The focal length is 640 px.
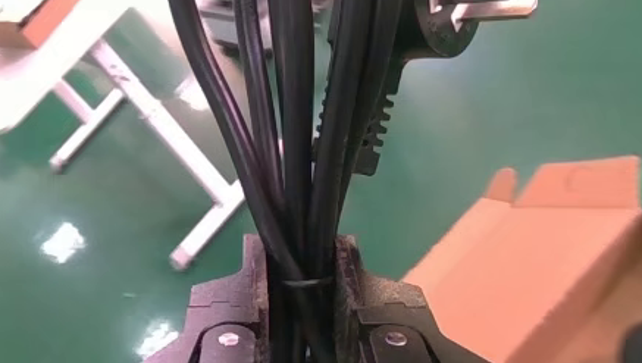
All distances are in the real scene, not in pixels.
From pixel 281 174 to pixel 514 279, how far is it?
1.473 feet

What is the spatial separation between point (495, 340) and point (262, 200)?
406 mm

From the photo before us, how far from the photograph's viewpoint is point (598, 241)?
0.516 m

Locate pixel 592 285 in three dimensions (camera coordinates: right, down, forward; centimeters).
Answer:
(21.0, 8.2, 50.9)

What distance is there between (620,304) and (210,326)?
0.477 meters

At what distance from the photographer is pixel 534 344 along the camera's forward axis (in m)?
0.490

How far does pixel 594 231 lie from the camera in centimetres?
52.9

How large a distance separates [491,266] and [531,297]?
0.083 meters

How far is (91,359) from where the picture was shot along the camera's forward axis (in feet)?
4.935

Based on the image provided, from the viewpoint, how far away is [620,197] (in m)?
0.538

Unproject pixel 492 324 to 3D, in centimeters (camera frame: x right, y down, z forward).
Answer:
(13.7, 11.5, 51.9)

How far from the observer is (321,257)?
0.144 meters

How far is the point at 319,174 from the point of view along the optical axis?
0.458ft

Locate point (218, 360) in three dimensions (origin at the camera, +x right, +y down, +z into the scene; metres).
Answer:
(-0.018, 0.031, 0.109)

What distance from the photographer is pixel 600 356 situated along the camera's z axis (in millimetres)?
499

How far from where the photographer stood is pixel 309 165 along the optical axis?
0.466 feet
